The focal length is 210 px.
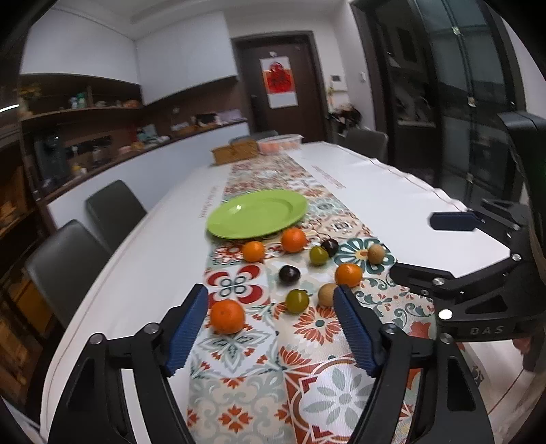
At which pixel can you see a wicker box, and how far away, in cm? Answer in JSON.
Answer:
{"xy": [234, 152], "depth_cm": 111.0}

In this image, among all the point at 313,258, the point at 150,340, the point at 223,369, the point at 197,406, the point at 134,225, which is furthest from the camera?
the point at 134,225

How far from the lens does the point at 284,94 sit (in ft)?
7.029

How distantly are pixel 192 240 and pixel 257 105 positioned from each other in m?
2.331

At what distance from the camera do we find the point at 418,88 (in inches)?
72.97

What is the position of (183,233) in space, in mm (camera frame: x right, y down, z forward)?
(-207, 4, 466)

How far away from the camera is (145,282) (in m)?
0.327

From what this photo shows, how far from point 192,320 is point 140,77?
2512 millimetres

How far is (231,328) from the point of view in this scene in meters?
0.207

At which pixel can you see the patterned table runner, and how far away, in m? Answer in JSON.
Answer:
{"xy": [307, 382], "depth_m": 0.155}

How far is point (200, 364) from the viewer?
0.186 metres

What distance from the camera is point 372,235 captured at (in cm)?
32.8

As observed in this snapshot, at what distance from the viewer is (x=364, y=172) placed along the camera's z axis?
2.047ft

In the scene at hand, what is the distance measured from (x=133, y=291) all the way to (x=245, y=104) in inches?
89.36

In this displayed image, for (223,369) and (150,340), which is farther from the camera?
(223,369)

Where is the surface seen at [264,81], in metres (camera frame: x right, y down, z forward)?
(-0.072, -1.799, 2.043)

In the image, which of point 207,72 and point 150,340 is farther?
point 207,72

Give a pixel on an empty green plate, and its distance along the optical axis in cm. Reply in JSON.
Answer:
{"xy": [256, 213], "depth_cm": 47.3}

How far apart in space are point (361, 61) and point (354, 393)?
242.1 cm

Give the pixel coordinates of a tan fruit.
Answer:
(328, 293)

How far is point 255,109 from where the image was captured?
2.210m
